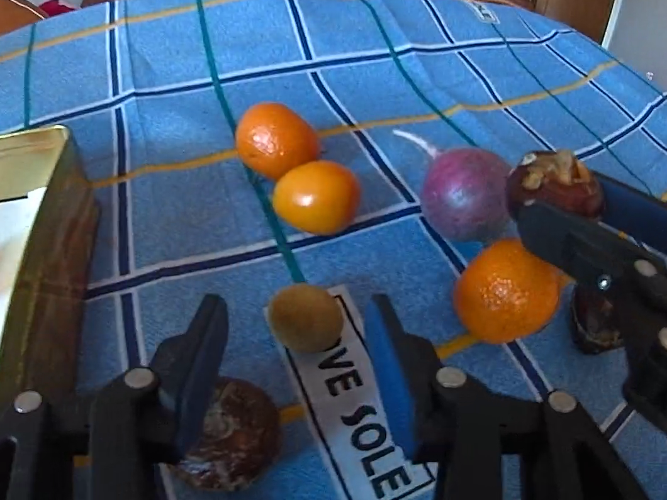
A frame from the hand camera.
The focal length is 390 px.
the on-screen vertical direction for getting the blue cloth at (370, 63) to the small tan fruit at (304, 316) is down
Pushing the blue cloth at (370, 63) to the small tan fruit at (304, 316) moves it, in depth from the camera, closer
